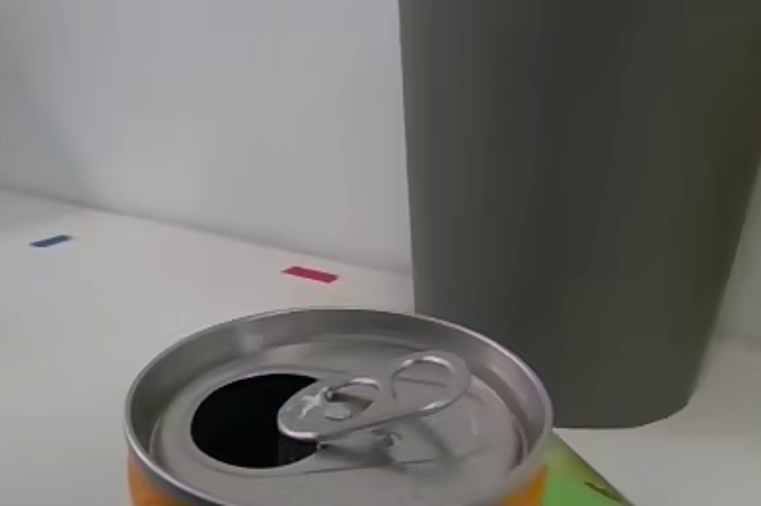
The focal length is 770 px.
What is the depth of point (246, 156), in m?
0.662
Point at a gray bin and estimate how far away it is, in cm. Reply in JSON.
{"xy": [584, 154], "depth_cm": 33.0}
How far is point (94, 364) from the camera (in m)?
0.447
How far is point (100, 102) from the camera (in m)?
0.740
